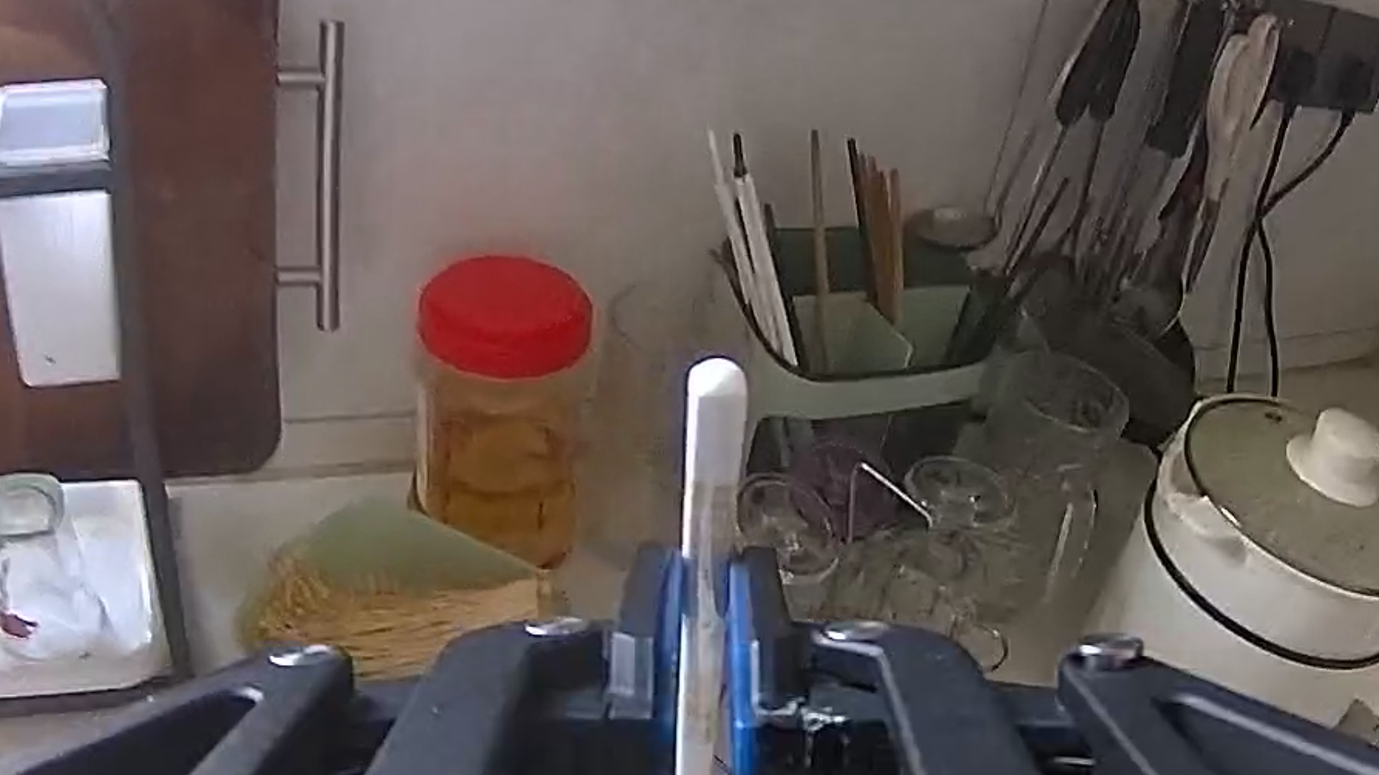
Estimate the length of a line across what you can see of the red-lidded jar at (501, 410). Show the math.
Real size ≈ 8.8 cm
Edge pixels: (417, 406), (584, 415)
Size in pixels = √((584 - 417)² + (415 - 406)²) = 167 px
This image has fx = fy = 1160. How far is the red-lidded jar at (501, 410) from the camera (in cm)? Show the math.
Depth = focal length × real size / size in pixels = 1160 × 8.8 / 167 = 61.1 cm
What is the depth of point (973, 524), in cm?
57.4
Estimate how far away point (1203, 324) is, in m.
0.91
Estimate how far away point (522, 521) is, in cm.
62.3
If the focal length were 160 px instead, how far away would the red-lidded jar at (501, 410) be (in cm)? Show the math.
Depth = focal length × real size / size in pixels = 160 × 8.8 / 167 = 8.4 cm
